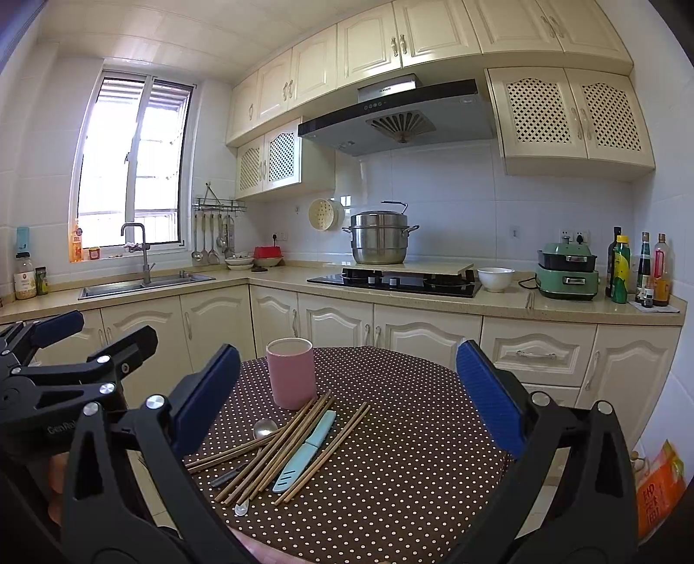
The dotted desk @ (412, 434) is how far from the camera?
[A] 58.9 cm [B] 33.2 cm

B

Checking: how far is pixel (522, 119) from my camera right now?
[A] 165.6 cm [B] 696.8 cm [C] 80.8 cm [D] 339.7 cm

C

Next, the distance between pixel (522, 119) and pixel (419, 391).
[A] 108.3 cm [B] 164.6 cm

A

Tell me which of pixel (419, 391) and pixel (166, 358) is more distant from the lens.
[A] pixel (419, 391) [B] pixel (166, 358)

B

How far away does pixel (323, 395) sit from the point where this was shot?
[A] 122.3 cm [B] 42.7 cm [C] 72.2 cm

B

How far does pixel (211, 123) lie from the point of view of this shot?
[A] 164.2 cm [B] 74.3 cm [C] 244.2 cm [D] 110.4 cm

A

